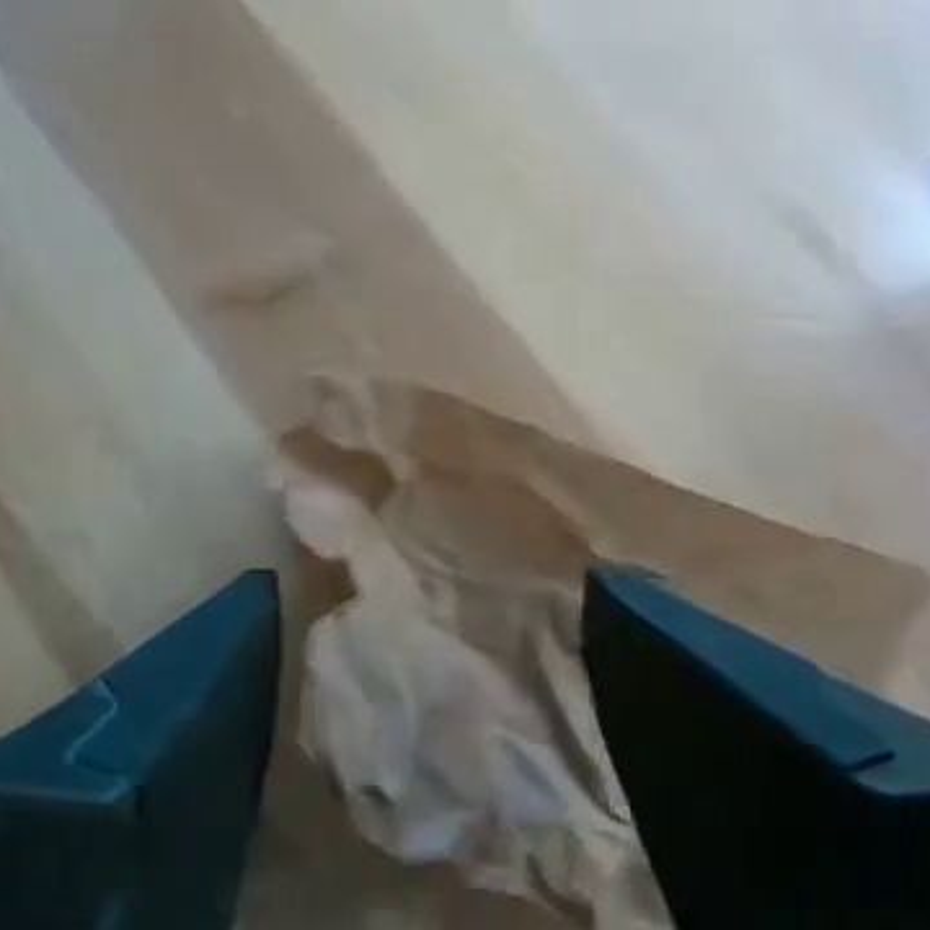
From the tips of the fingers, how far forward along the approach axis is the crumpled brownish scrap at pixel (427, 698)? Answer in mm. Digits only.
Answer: 7
